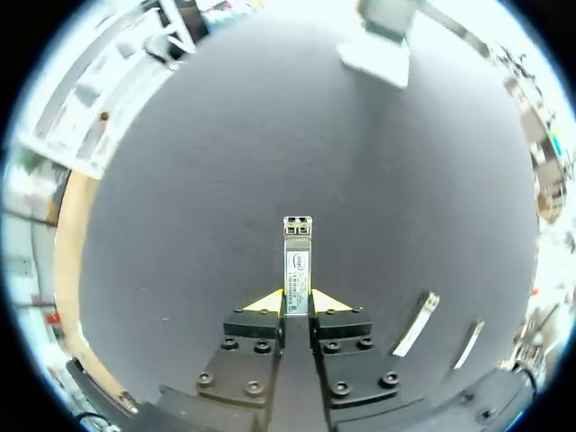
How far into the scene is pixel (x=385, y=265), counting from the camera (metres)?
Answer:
0.122
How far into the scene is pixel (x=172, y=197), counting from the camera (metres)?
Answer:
0.130
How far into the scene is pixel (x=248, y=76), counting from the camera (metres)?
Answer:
0.148
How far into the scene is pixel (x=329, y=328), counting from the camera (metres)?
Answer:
0.078
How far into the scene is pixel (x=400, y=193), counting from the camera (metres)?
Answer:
0.130
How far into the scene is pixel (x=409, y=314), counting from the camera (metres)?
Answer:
0.115
